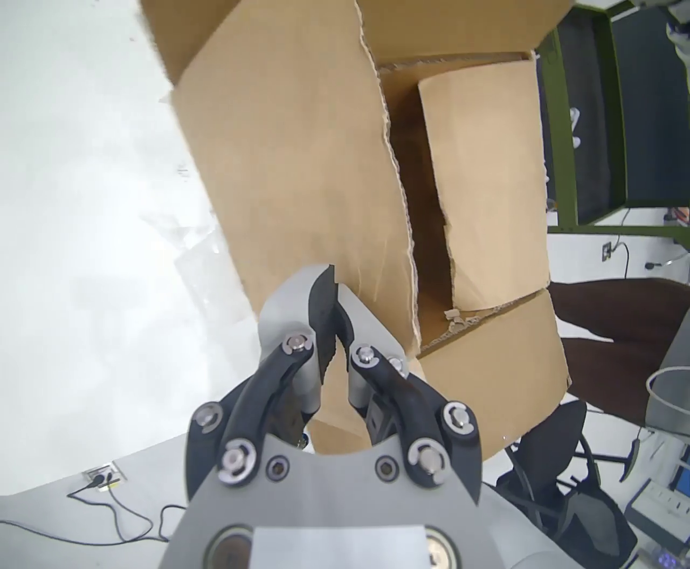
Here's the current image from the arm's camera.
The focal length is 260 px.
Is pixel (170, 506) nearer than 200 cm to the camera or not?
Yes.

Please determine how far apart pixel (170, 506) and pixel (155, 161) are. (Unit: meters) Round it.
1.29 m.

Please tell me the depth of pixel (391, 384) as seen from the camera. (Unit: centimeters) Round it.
8 cm.

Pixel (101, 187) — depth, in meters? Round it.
0.26 m.

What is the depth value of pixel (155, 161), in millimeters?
272 mm.

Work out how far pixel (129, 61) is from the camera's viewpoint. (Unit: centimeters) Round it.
24 cm.

